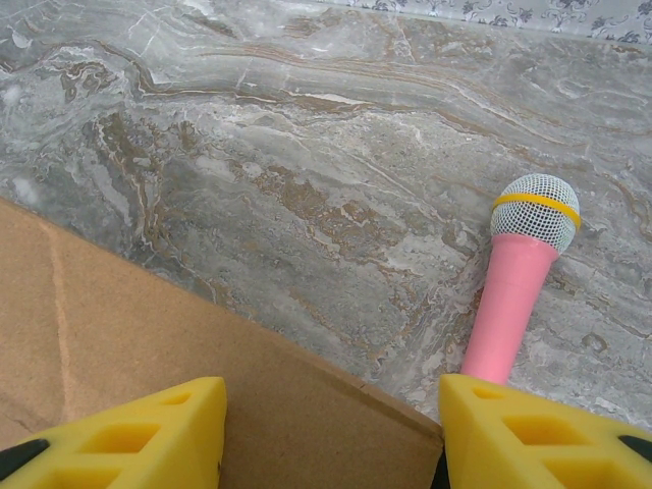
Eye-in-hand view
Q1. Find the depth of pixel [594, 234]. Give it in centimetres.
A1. Maybe 27.7 cm.

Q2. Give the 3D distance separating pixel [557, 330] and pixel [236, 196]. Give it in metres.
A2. Approximately 0.243 m.

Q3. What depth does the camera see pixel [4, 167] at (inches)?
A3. I'd estimate 13.1 in.

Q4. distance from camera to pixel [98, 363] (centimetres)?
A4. Maybe 10.2 cm.

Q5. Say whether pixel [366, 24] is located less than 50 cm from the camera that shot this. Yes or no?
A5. Yes.

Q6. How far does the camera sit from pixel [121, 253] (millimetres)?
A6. Maybe 295 mm.

